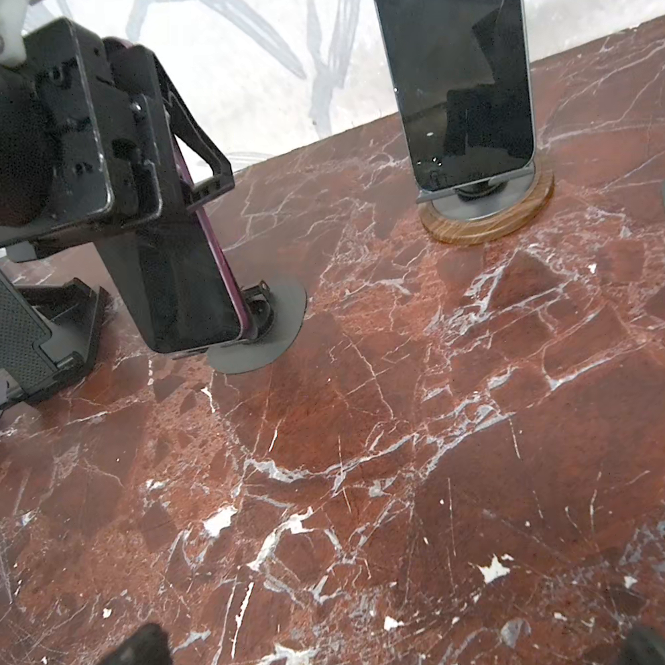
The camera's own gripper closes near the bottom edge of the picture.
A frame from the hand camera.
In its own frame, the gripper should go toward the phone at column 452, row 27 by 4 cm to the right and 14 cm up.
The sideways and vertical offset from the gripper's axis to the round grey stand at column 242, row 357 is 10 cm to the left and 4 cm down.
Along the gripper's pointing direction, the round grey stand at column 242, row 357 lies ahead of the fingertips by 24 cm.
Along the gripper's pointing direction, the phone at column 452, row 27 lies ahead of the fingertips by 22 cm.
